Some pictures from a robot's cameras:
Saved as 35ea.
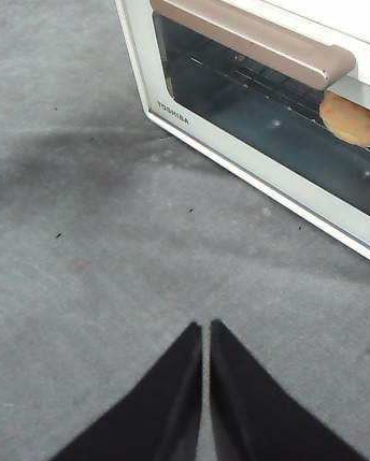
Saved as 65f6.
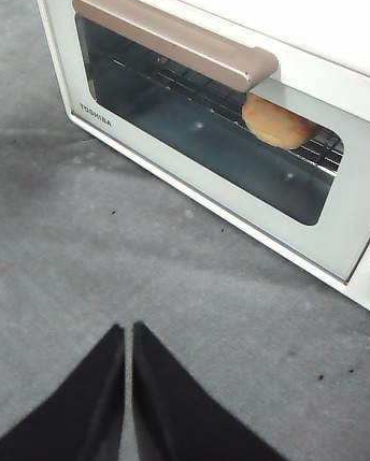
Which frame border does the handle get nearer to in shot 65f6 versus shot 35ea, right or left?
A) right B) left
B
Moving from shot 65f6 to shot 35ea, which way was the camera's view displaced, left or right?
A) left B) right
A
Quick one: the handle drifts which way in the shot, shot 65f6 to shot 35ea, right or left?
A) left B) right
B
